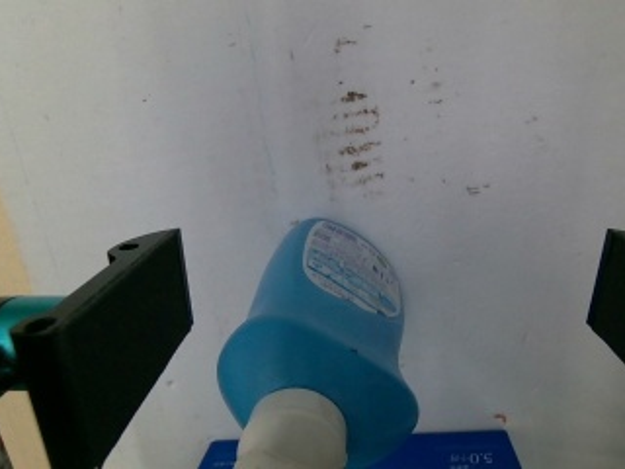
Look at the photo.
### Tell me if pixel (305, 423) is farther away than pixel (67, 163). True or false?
false

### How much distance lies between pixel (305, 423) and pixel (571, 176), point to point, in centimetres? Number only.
24.8

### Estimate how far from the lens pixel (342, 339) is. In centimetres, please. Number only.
15.6

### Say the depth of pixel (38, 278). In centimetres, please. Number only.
34.6

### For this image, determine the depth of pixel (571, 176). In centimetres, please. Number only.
27.2

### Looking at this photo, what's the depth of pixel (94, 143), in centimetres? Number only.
31.0

